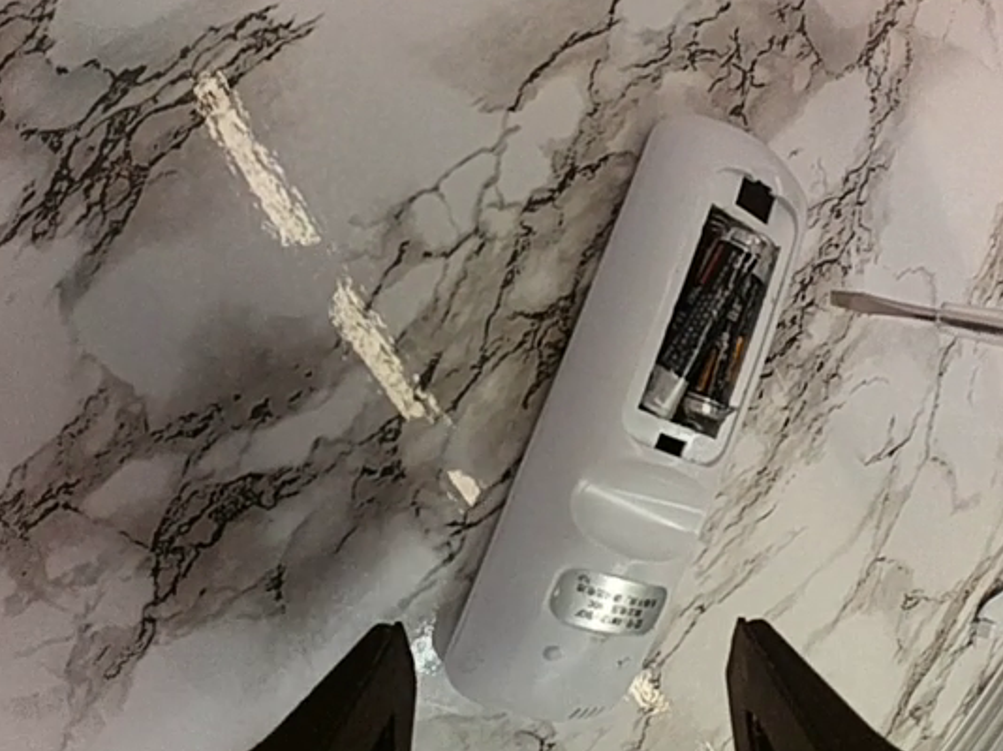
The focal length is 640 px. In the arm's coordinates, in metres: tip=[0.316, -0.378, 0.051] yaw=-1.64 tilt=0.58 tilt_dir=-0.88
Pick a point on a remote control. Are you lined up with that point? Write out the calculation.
Remote control: pixel (590, 500)
Going straight down, the gripper lands at: (522, 603)
Offset right in the picture ≈ 0.015 m
Offset up in the picture ≈ 0.019 m
Picture right, in the arm's axes = (cos(yaw), sin(yaw)) = (cos(-1.64), sin(-1.64)) = (-0.069, -0.998)
Picture up, in the arm's axes = (-sin(yaw), cos(yaw)) = (0.998, -0.069)
Move = offset right × picture right + offset up × picture up = 0.015 × (-0.069, -0.998) + 0.019 × (0.998, -0.069) = (0.018, -0.016) m
Target = tip + move = (0.316, -0.378) + (0.018, -0.016) = (0.334, -0.394) m
Length of the move = √(0.018² + (-0.016)²) = 0.024 m
Lined up (within 0.02 m)? 0.024 ≥ 0.02, so no
